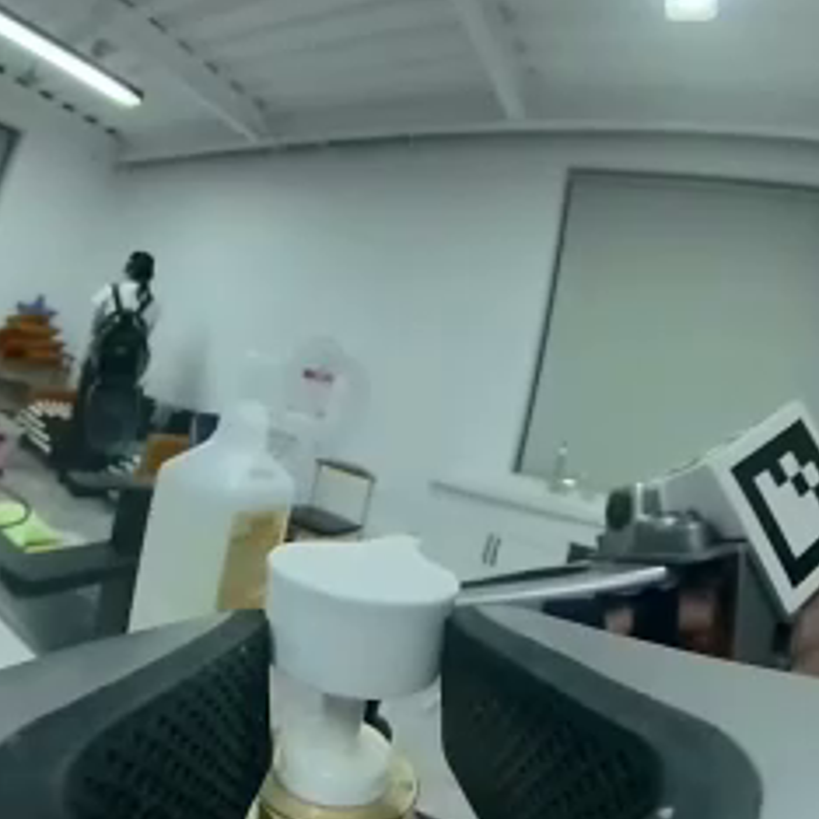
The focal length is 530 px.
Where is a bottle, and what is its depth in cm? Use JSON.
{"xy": [225, 498], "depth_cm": 33.2}
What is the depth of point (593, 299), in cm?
276.1
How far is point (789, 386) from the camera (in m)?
2.21
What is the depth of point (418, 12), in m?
2.42
